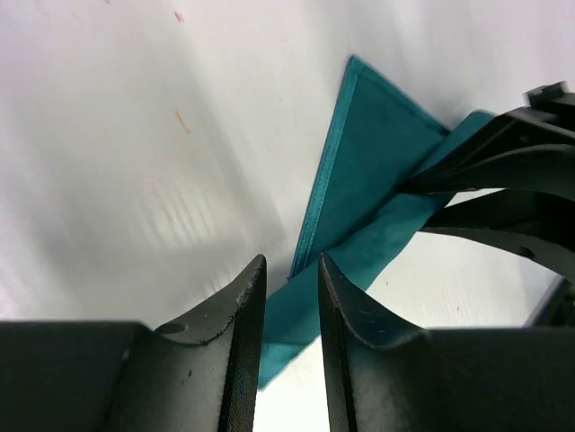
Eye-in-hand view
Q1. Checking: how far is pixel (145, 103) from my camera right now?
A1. 15.2 centimeters

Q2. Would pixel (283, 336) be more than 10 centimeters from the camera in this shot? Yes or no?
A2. yes

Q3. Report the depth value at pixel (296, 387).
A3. 19.8 centimeters

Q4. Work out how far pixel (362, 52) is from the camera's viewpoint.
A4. 23.0 centimeters

